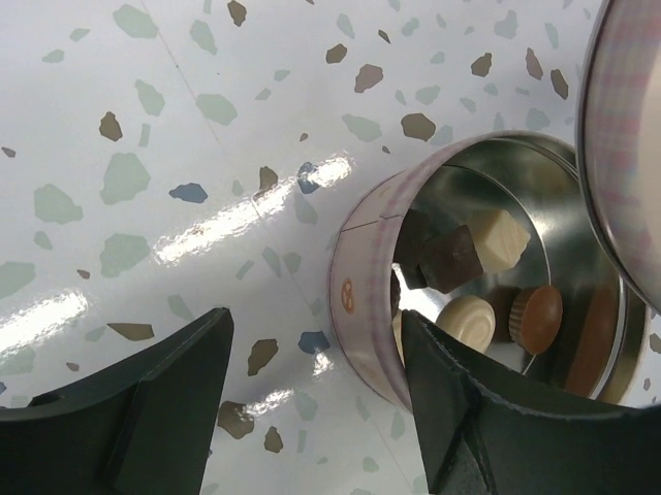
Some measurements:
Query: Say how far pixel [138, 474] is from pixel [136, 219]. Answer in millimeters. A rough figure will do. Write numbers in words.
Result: One hundred twenty-three millimetres
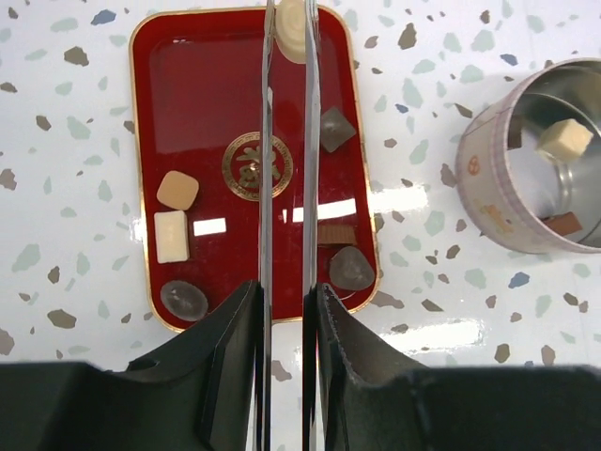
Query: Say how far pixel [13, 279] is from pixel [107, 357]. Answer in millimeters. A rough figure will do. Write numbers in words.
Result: Ninety-one millimetres
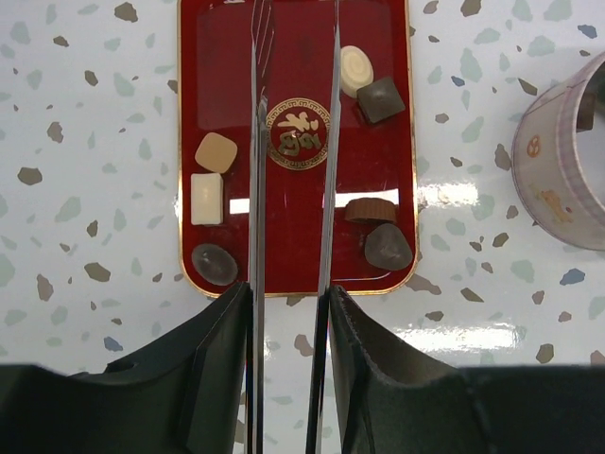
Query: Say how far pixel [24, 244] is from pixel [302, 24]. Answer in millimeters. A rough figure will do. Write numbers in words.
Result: Two hundred seventy-three millimetres
